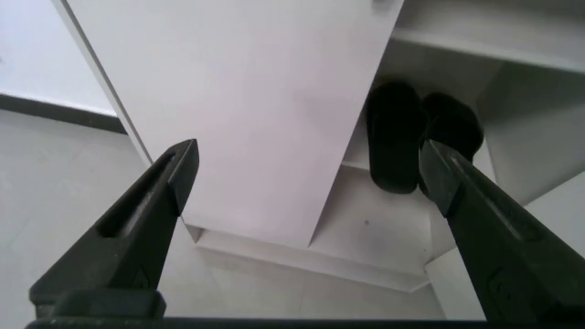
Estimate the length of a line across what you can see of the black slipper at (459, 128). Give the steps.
True span ≈ 9.3 cm
Endpoints: (424, 111), (483, 140)
Apparent span = sqrt((483 - 424)^2 + (140 - 111)^2) = 66 px
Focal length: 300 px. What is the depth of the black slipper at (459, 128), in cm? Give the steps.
Depth = focal length * true span / apparent span = 300 * 9.3 / 66 = 42.3 cm
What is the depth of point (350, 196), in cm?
64.3
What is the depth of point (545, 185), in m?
0.369
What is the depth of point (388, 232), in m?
0.606
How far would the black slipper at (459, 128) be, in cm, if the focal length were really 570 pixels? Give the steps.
Depth = focal length * true span / apparent span = 570 * 9.3 / 66 = 80.3 cm
